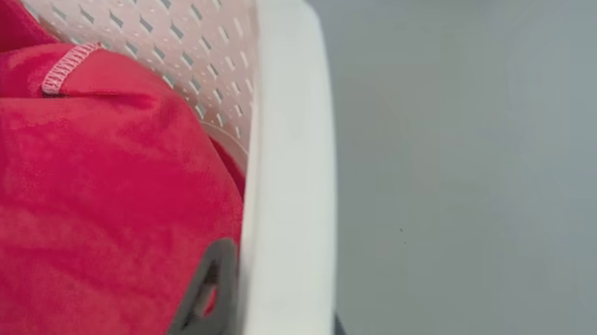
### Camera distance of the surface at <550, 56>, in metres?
approx. 0.283 metres

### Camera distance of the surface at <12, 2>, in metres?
approx. 0.174 metres

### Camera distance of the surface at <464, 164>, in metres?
approx. 0.262 metres

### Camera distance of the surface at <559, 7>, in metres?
approx. 0.290 metres

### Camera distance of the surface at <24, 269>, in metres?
approx. 0.137 metres

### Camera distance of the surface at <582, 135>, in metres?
approx. 0.267 metres

